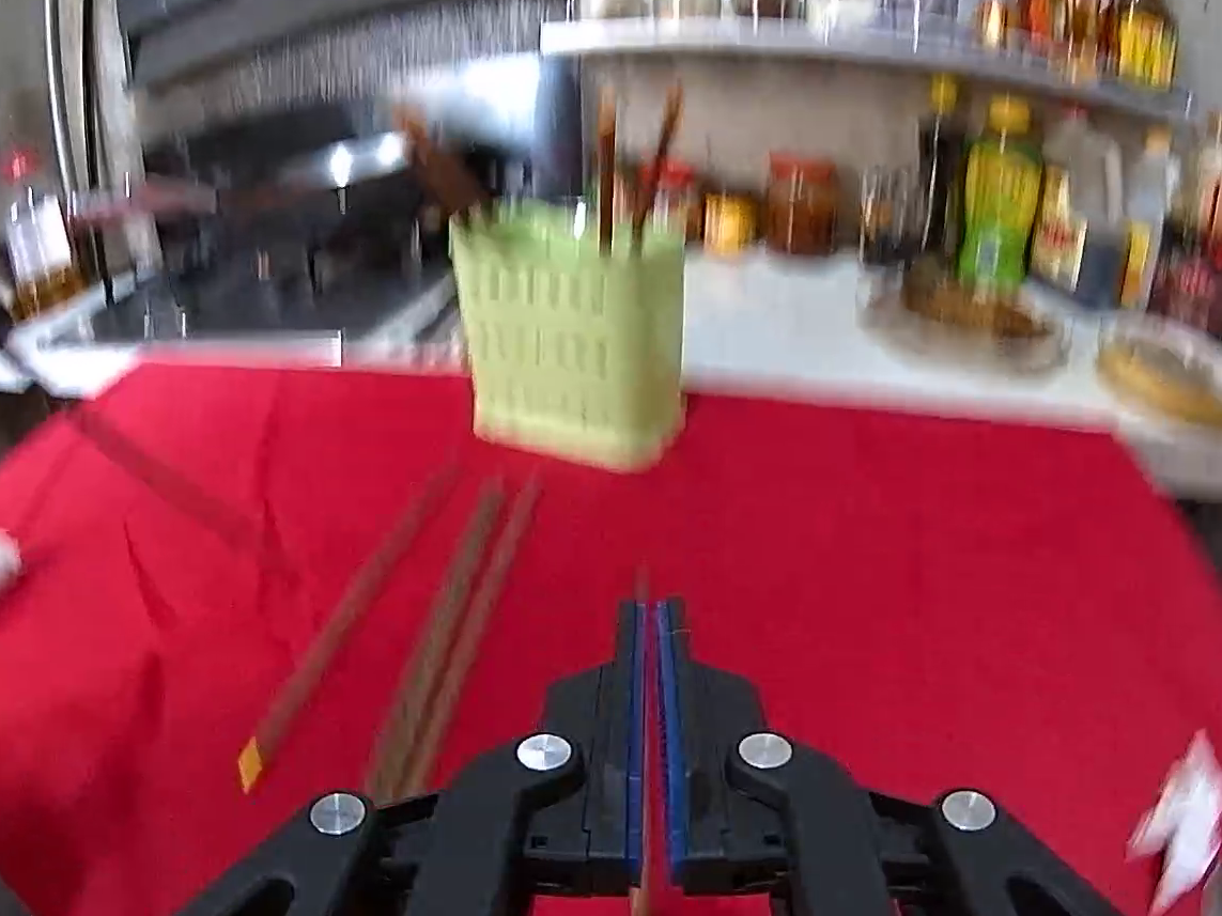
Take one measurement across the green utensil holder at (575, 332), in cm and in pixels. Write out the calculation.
Actual span ≈ 14.1 cm
Edge pixels: (466, 336), (681, 338)
Span in the image = √((681 − 466)² + (338 − 336)²) = 215 px
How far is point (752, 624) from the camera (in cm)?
30.0
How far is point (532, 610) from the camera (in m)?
0.311
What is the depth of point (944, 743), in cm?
23.6
